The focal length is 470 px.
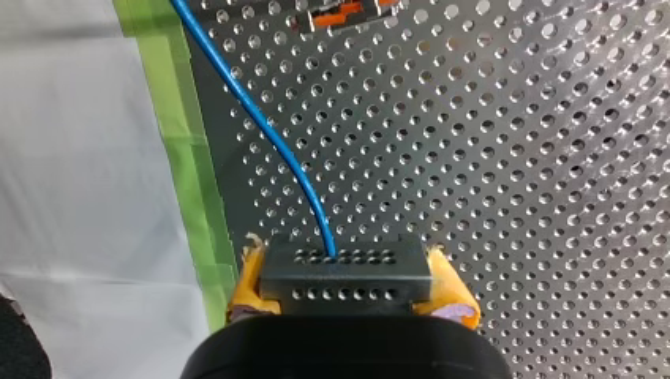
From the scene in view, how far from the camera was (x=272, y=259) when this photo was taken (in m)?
0.127

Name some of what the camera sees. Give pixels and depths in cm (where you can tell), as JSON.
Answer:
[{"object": "connector", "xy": [345, 267], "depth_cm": 12.2}, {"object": "clip", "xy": [340, 15]}, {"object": "cable", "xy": [269, 135]}, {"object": "table", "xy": [514, 158], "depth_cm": 34.9}]

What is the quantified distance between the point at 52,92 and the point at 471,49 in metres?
0.345

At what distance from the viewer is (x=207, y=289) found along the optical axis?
46.8 centimetres

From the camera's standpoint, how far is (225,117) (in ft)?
1.245

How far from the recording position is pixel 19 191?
0.479 m

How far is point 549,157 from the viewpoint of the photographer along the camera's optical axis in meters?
0.343

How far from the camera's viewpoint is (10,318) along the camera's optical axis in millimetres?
577

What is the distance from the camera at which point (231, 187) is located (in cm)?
40.8

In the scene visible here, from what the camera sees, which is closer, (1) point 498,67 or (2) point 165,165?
(1) point 498,67

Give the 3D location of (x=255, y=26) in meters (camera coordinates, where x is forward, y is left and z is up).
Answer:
(0.343, 0.059, 0.127)

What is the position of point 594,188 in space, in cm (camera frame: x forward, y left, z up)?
(34.7, -18.7, 1.0)

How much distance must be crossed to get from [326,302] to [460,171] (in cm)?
26.4

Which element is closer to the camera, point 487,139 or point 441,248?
point 487,139

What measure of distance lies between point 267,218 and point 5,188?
28.4 cm

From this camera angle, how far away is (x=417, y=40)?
1.068 feet

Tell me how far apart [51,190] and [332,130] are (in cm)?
29.7

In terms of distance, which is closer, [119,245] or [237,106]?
[237,106]
